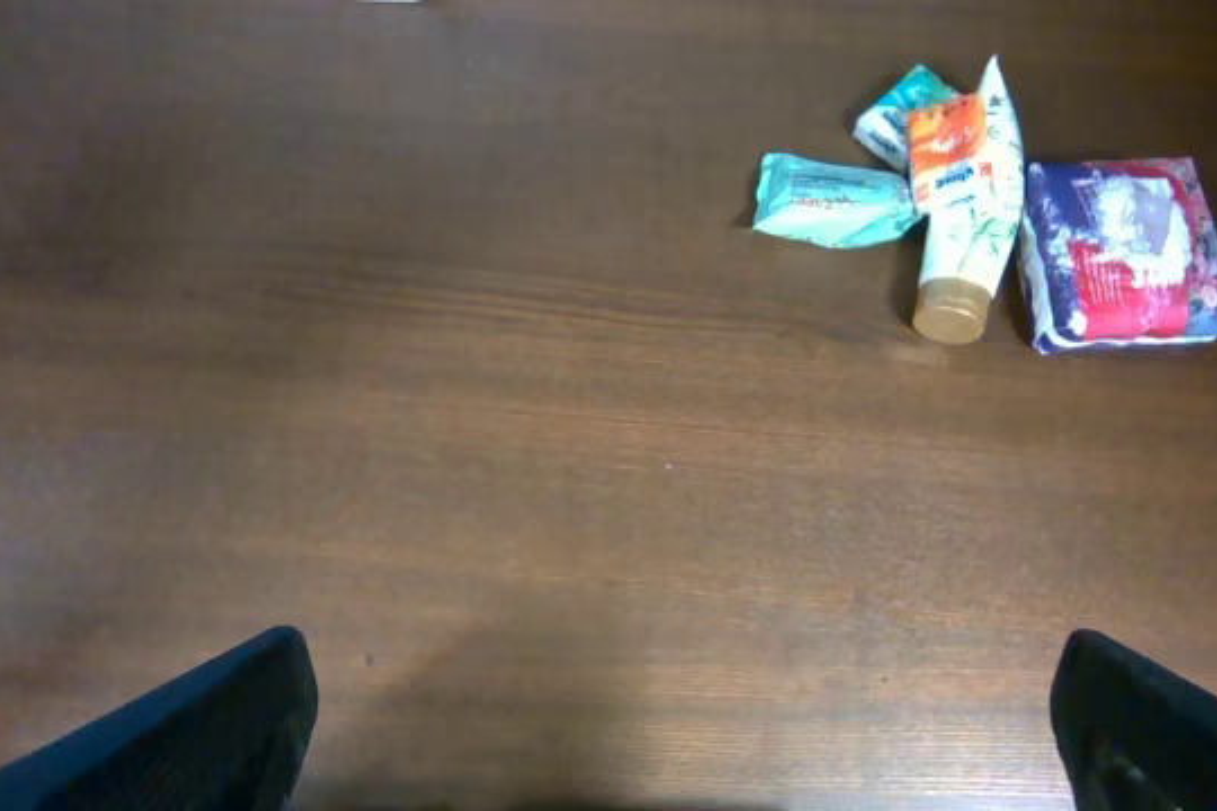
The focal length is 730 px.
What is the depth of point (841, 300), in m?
0.533
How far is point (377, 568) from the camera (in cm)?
45.4
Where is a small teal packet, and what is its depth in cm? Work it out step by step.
Location: (832, 206)
Opposite edges: (759, 192), (919, 220)
Apparent size = √((919 − 759)² + (220 − 192)²) = 162 px
Physical size ≈ 11.6 cm
Depth = focal length × physical size ÷ apparent size = 730 × 11.6 ÷ 162 = 52.3 cm
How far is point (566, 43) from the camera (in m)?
0.605
